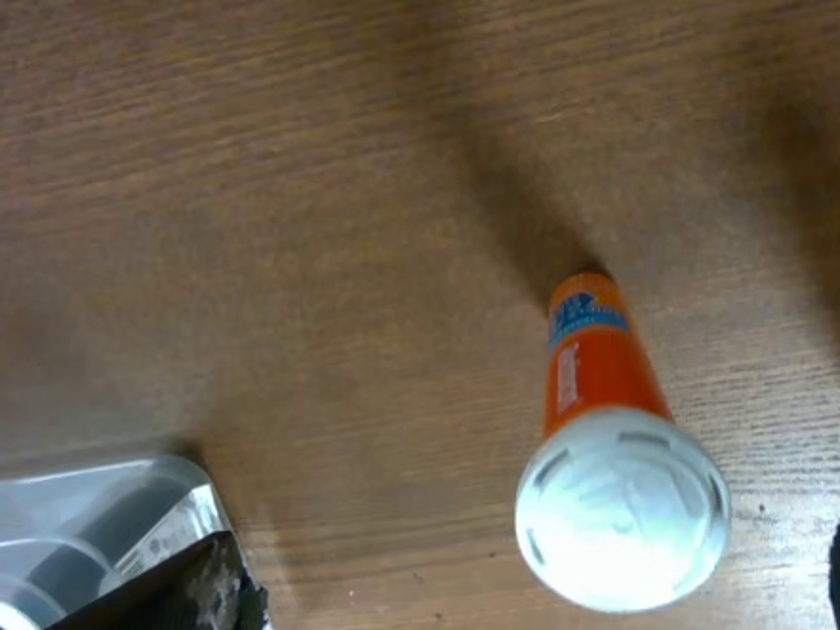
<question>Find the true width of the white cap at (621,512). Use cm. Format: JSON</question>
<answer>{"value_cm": 3.4}</answer>
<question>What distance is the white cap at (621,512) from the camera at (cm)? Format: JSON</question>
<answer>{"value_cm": 9.4}</answer>
